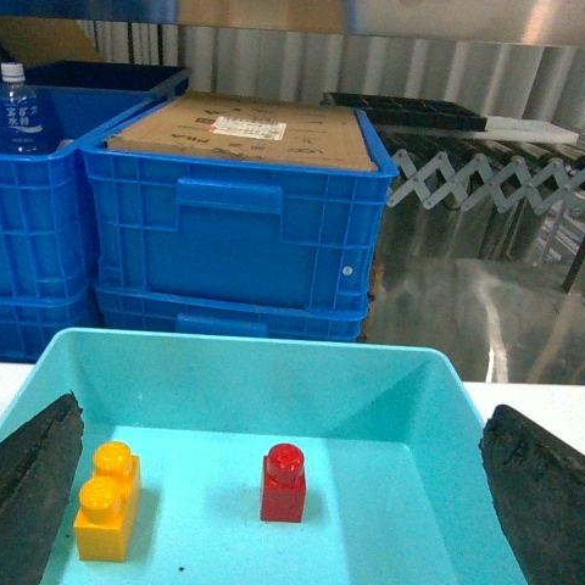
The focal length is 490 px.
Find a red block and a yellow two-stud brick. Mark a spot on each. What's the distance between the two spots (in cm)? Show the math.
Red block: at (282, 484), depth ≈ 34.9 cm
Yellow two-stud brick: at (106, 500), depth ≈ 30.7 cm
Gap in the image plane ≈ 11.4 cm
Depth gap = 34.9 - 30.7 = 4.2 cm
Straight-line distance = √(gap in the image plane² + depth gap²) = √(11.4² + 4.2²) = 12.1 cm
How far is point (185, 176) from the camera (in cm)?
48.6
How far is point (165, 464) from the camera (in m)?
0.406
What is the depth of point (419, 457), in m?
0.408
